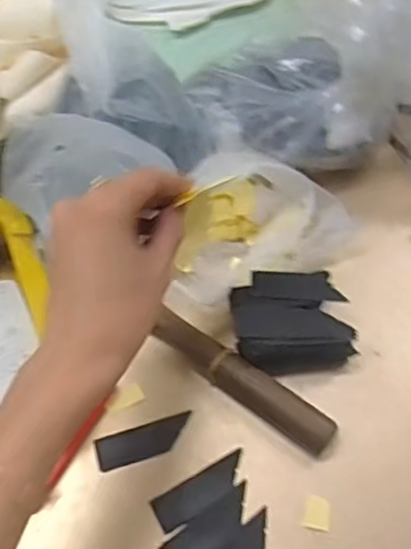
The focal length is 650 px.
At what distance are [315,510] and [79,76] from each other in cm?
36.0

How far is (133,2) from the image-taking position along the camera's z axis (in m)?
0.62

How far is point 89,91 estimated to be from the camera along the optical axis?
20.04 inches

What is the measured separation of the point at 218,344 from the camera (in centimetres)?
45.0

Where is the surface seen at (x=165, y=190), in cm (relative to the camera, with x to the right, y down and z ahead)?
(-2.2, -4.7, 35.9)

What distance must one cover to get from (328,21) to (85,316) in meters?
0.30

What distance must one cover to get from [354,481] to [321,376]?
7.3cm

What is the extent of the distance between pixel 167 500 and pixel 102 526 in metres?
0.04

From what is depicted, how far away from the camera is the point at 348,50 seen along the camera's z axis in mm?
462

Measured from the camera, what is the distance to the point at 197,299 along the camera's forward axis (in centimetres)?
46.3

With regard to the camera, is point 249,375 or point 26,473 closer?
point 26,473

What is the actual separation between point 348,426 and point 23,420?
0.23m

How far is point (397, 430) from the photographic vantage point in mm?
425

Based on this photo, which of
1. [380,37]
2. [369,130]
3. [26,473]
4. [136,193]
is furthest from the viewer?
[369,130]

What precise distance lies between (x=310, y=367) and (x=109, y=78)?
0.895 ft

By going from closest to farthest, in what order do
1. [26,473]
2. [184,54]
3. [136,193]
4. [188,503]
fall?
1. [26,473]
2. [136,193]
3. [188,503]
4. [184,54]

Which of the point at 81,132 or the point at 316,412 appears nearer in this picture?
the point at 316,412

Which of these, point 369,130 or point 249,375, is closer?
point 249,375

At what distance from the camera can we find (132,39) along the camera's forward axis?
539mm

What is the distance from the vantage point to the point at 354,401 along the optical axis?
0.44 meters

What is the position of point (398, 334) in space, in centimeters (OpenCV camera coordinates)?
(13.8, 4.3, 46.4)

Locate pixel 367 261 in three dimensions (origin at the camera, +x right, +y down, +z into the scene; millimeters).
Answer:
(126, -10, 505)

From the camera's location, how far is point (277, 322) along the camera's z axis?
441mm
